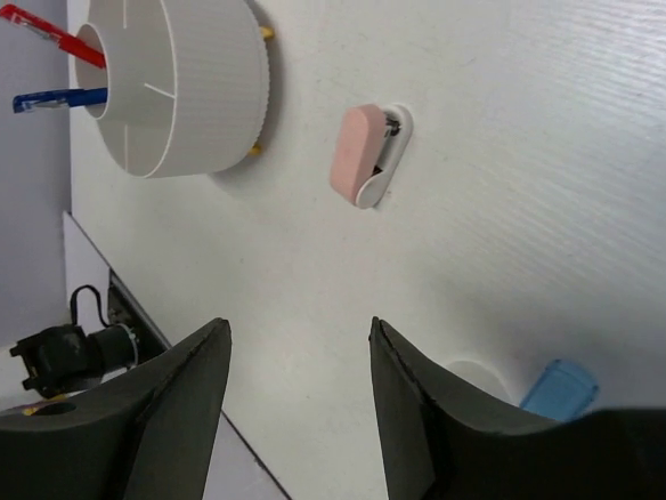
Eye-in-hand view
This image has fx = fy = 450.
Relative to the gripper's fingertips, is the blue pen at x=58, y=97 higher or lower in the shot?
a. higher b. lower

a

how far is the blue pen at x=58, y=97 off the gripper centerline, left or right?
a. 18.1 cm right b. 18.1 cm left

b

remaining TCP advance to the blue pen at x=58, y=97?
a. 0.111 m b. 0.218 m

b

